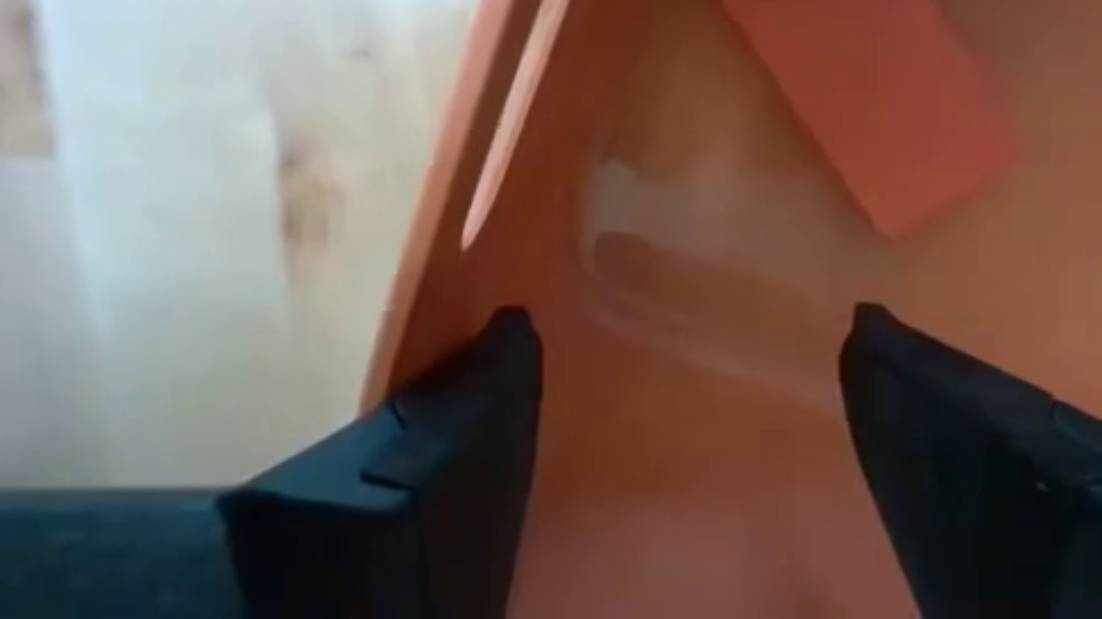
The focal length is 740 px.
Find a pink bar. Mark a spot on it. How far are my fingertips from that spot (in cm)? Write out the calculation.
Where the fingertips would meet: pixel (689, 346), depth ≈ 11.0 cm
Pink bar: pixel (865, 48), depth ≈ 13.8 cm
Ahead = object depth - fingertip depth = 13.8 - 11.0 = 2.8 cm
Right of the fingertips ≈ 3.6 cm
Down from the fingertips ≈ -5.1 cm
Straight-line distance = √(ahead² + right² + down²) = √(2.8² + 3.6² + (-5.1)²) = 6.8 cm
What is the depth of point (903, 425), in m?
0.086
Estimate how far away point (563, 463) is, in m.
0.170
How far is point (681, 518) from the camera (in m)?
0.178
